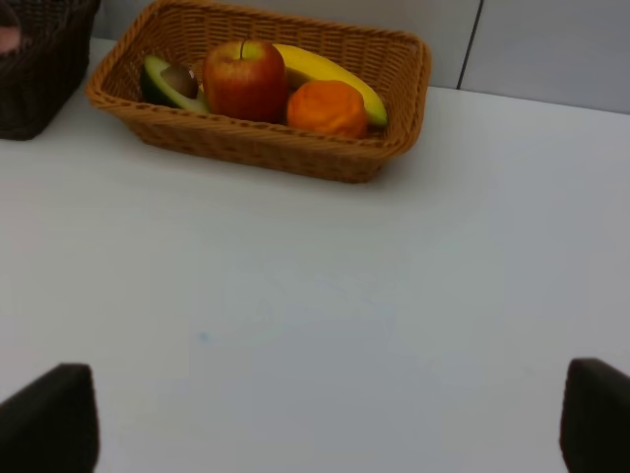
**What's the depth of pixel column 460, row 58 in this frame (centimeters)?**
Its depth is about 64.7 cm.

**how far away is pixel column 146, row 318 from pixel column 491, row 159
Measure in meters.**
Approximately 0.368 m.

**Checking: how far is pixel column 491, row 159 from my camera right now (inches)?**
Roughly 23.6 in.

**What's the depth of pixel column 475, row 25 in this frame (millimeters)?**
Estimated at 616 mm.

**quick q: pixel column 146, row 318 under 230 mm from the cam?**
No.

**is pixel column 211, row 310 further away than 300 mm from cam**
Yes.

